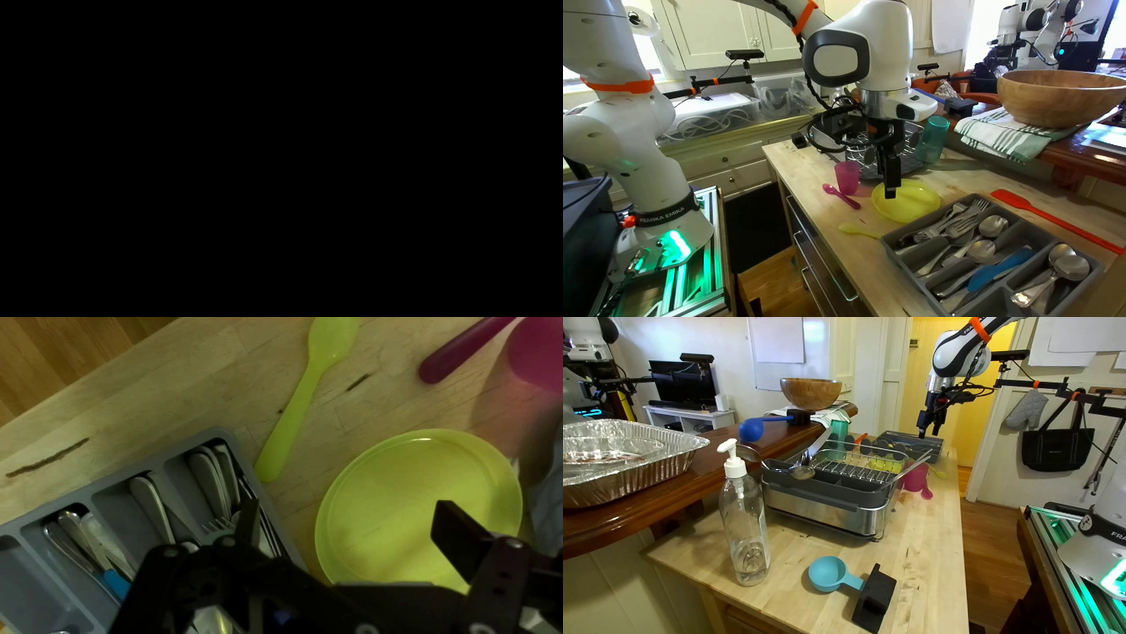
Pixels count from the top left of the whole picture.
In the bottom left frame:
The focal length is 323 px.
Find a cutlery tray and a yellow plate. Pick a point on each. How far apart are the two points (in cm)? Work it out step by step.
Cutlery tray: pixel (120, 508), depth ≈ 26.5 cm
Yellow plate: pixel (408, 493), depth ≈ 29.8 cm
Gap in the image plane ≈ 25.0 cm
Depth gap = 29.8 − 26.5 = 3.3 cm
Straight-line distance = √(gap in the image plane² + depth gap²) = √(25.0² + 3.3²) = 25.2 cm
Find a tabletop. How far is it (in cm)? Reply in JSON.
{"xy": [197, 396], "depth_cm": 25.9}
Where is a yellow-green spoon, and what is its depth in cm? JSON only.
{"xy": [299, 412], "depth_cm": 26.6}
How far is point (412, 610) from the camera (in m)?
0.09
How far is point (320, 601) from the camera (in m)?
0.08
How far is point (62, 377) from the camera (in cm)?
110.5
